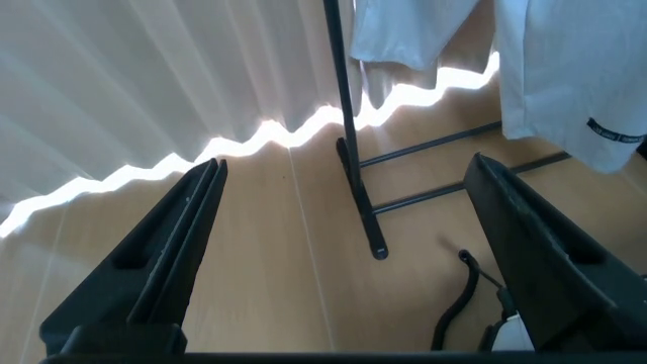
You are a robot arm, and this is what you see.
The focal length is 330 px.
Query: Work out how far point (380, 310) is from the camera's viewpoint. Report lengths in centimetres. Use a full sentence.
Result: The distance between the camera and point (380, 310) comes out to 73.5 cm.
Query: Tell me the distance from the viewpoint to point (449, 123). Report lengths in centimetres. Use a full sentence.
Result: The range from the camera to point (449, 123) is 99.1 cm.
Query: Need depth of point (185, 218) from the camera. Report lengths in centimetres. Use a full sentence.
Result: The camera is separated from point (185, 218) by 15.5 cm.
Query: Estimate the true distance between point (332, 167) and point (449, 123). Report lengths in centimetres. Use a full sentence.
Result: The distance of point (332, 167) from point (449, 123) is about 38.0 cm.
